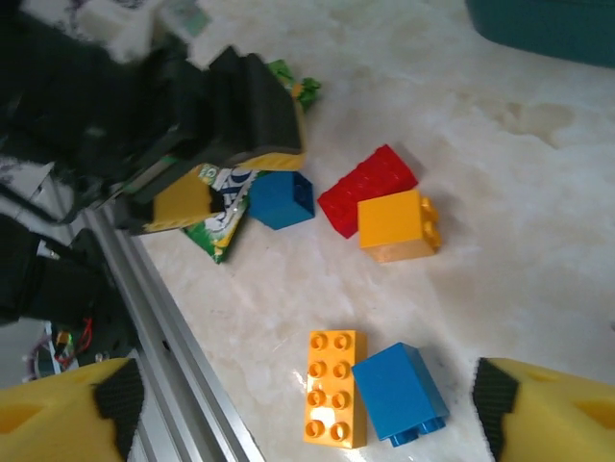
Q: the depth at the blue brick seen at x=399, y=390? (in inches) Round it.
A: Relative to the camera, the blue brick seen at x=399, y=390 sits at a depth of 7 inches.
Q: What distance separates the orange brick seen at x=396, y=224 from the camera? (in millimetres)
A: Relative to the camera, the orange brick seen at x=396, y=224 sits at a depth of 221 millimetres.
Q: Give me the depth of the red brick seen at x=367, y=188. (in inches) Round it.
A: Seen from the camera, the red brick seen at x=367, y=188 lies at a depth of 10 inches.
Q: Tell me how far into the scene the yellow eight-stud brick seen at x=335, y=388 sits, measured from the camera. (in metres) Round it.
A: The yellow eight-stud brick seen at x=335, y=388 appears at a camera distance of 0.22 metres.
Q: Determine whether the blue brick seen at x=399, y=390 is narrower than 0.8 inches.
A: nope
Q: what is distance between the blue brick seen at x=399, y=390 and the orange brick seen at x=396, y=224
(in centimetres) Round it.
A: In the real scene, the blue brick seen at x=399, y=390 and the orange brick seen at x=396, y=224 are separated by 9 centimetres, point to point.
